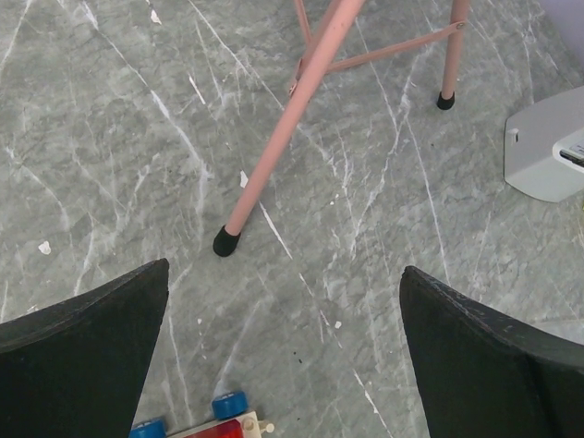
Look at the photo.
1. Is the pink pole at (334, 31) on the gripper's right or left side?
Right.
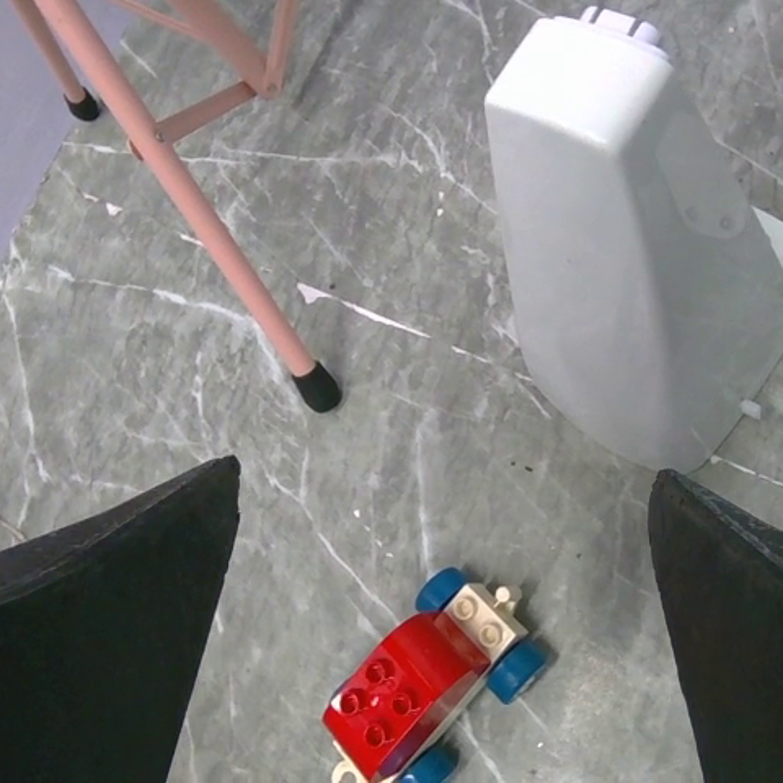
2. Is the pink pole at (230, 265) on the gripper's right or left side?
Left.
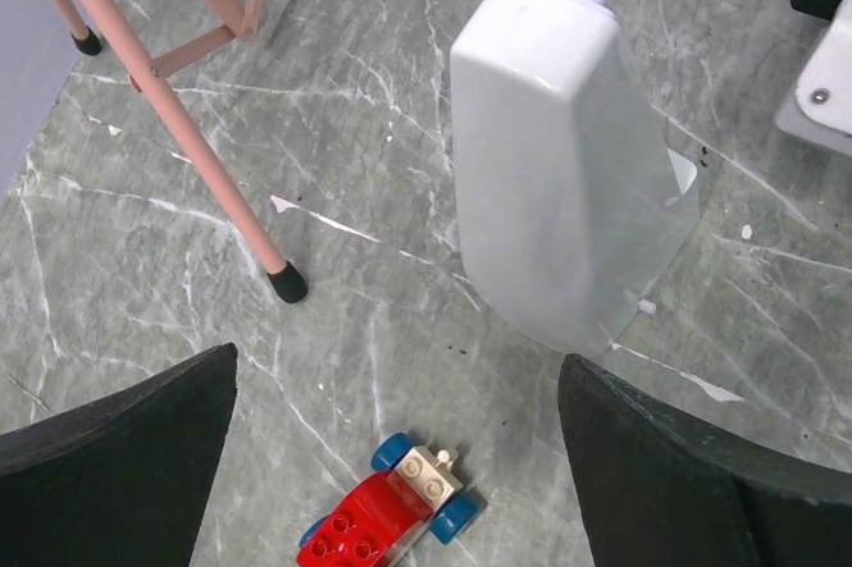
3. Is the pink pole at (115, 30) on the gripper's right or left side?
Left.
